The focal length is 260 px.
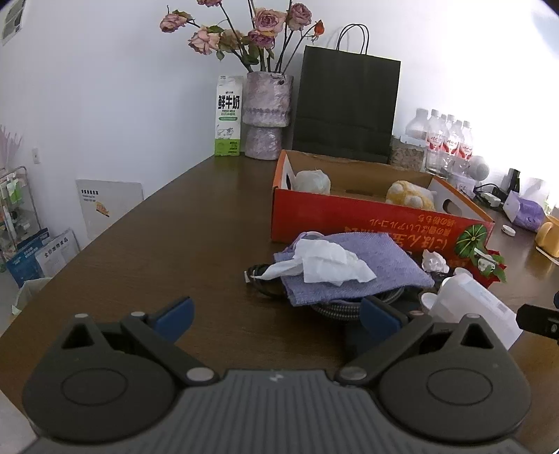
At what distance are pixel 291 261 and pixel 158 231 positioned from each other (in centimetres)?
21.6

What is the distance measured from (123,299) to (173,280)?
2.24 inches

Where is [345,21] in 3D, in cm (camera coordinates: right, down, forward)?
(19.7, -61.0, 54.9)

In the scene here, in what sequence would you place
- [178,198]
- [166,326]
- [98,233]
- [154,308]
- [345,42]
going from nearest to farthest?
1. [166,326]
2. [154,308]
3. [178,198]
4. [345,42]
5. [98,233]

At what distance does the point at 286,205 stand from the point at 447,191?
34.3cm

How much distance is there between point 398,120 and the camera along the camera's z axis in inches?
26.39

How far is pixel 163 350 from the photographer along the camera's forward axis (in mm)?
67

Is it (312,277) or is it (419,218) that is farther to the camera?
(419,218)

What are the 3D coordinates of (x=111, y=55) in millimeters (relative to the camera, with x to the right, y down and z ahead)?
(-624, -673, 660)

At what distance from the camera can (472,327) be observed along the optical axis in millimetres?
72

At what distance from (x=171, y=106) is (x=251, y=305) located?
2.574 ft

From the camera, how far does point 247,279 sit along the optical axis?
257 millimetres

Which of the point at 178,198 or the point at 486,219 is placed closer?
the point at 486,219

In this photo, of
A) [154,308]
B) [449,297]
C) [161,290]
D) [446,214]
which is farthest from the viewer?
[446,214]

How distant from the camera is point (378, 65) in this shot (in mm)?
517

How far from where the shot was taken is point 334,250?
8.56 inches

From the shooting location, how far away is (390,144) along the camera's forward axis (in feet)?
1.99

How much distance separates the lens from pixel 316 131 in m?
0.63

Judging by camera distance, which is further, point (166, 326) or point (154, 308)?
point (154, 308)

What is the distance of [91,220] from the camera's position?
103.1 centimetres

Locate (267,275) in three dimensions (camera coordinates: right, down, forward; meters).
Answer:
(-0.008, 0.032, 0.197)

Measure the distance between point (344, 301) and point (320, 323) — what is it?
40 mm

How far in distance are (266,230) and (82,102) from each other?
1.05 m
